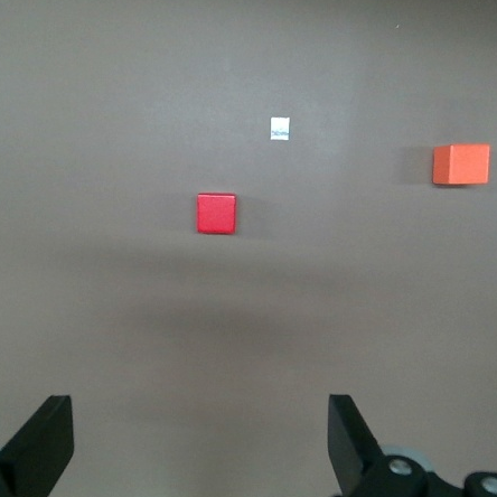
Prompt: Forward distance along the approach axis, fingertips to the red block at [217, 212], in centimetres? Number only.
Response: 40.3

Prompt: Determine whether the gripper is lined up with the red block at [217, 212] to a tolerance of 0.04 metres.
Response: No.

